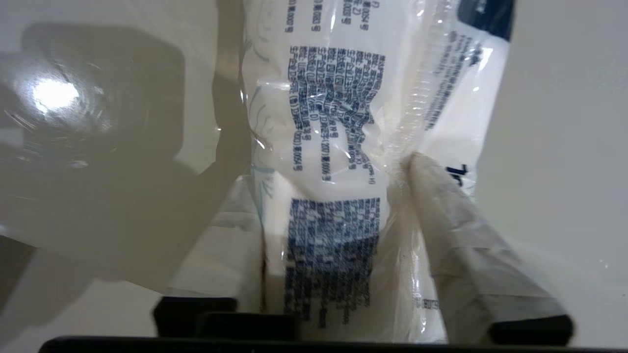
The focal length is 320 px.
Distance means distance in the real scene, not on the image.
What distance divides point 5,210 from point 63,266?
0.07 metres

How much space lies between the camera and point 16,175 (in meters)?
0.30

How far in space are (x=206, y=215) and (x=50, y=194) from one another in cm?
14.7

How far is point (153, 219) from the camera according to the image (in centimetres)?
32.9

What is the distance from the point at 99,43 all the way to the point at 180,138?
0.11 m

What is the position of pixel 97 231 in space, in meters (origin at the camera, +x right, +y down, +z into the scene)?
(-0.221, 0.051, 0.318)

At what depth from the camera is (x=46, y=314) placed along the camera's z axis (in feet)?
1.04

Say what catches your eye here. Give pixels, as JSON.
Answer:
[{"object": "pack", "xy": [333, 123]}]

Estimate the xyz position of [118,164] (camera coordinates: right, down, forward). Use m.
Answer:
(-0.198, -0.017, 0.315)

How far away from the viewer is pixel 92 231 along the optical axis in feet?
1.04

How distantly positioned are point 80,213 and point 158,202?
7.3cm

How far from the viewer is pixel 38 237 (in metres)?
0.31

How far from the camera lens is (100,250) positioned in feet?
1.05

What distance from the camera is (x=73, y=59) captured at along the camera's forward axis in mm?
288

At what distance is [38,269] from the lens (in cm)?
31.0
